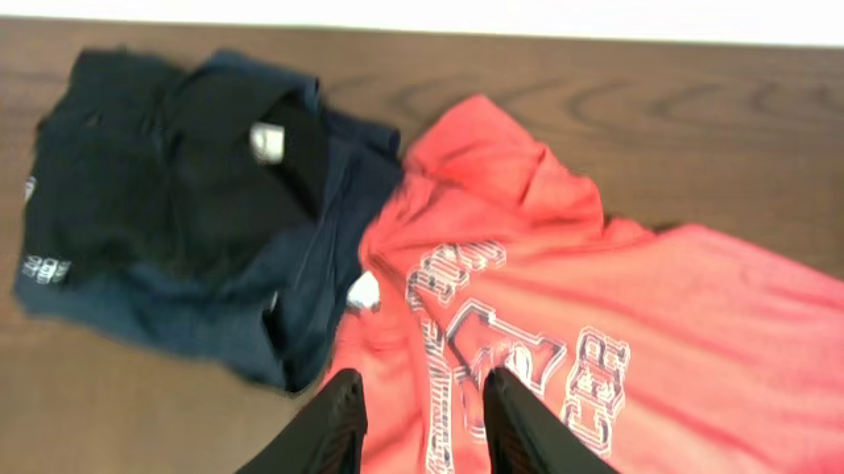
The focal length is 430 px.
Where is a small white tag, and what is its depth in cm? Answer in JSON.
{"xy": [265, 133], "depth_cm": 34.6}
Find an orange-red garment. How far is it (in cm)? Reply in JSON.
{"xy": [666, 331], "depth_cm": 43.0}
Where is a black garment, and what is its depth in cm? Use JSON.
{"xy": [156, 192], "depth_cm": 29.9}
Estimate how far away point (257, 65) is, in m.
0.419
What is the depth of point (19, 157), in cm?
41.9
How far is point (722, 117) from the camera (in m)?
0.517
